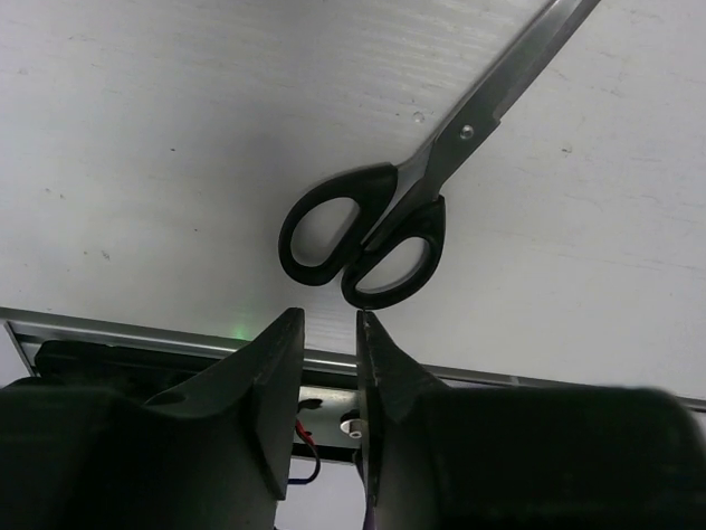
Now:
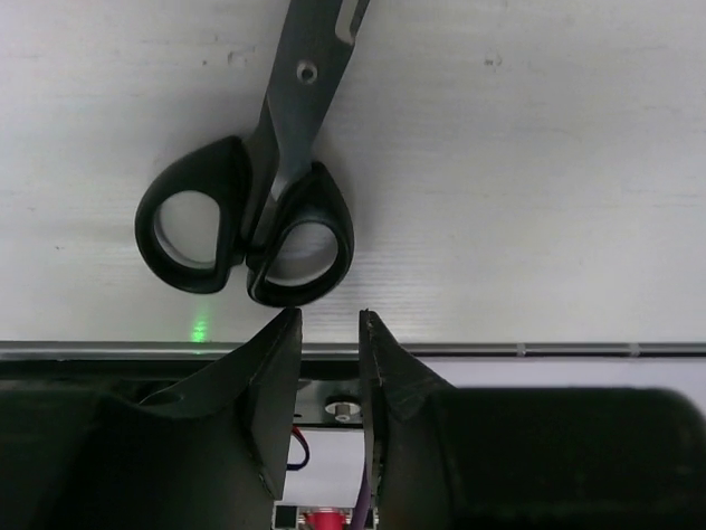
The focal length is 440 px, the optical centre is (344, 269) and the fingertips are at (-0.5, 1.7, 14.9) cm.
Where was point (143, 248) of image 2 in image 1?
[282, 240]
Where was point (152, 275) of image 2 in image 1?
[274, 264]
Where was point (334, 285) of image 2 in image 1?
[407, 297]
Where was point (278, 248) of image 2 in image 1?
[385, 255]
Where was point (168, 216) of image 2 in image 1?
[314, 217]
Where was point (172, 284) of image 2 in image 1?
[288, 273]
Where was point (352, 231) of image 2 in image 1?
[441, 253]
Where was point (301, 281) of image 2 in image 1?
[379, 290]
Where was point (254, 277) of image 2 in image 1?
[351, 279]
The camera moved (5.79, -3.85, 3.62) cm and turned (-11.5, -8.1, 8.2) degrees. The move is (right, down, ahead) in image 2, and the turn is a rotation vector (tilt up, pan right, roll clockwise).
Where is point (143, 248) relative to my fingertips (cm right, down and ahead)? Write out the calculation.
Match in image 1: (282, 240)
Lens distortion: small
Corrected for the turn = (282, 240) rotated by (11.5, 8.1, -8.2) degrees = (334, 155)
Disparity in x = 334 - 143 = 191 px
Pixels from centre = 334 - 344 = -10 px
Depth = (focal length * move right - pixels from centre * move ahead) / disparity = (440 * 5.79 - (-10) * 3.62) / 191 = (2547.6 - (-36.2)) / 191 = 2583.8 / 191 = 13.5 cm
Right of the camera = (x - centre x) * depth / focal length = (143 - 344) * 13.5 / 440 = -6.2 cm
Down from the camera = (y - centre y) * depth / focal length = (248 - 269) * 13.5 / 440 = -0.6 cm
Offset = (right, down, depth) - fingertips = (-6.2, -0.6, 13.5) - (-0.5, 1.7, 14.9) = (-5.7, -2.3, -1.4) cm
Would closing now pinch that exact spot? no
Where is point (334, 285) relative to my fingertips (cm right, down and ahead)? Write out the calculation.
Match in image 1: (407, 297)
Lens distortion: small
Corrected for the turn = (407, 297) rotated by (11.5, 8.1, -8.2) degrees = (470, 194)
Disparity in x = 470 - 334 = 136 px
Pixels from centre = 470 - 344 = 126 px
Depth = (focal length * move right - pixels from centre * move ahead) / disparity = (440 * 5.79 - 126 * 3.62) / 136 = (2547.6 - 456.12) / 136 = 2091.48 / 136 = 15.4 cm
Right of the camera = (x - centre x) * depth / focal length = (334 - 344) * 15.4 / 440 = -0.3 cm
Down from the camera = (y - centre y) * depth / focal length = (285 - 269) * 15.4 / 440 = 0.6 cm
Offset = (right, down, depth) - fingertips = (-0.3, 0.6, 15.4) - (-0.5, 1.7, 14.9) = (0.2, -1.1, 0.5) cm
Would closing now pinch that exact spot? maybe
